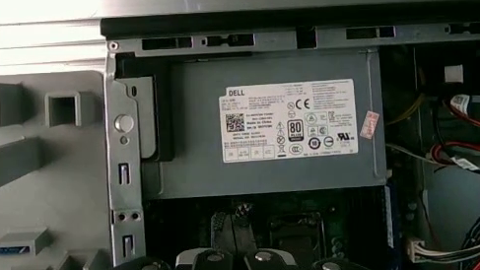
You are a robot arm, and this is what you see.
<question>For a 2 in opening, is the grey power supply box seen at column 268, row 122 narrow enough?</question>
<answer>No</answer>
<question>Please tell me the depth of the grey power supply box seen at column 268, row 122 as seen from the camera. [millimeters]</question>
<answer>221 mm</answer>
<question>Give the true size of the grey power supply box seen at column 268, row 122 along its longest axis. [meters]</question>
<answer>0.117 m</answer>
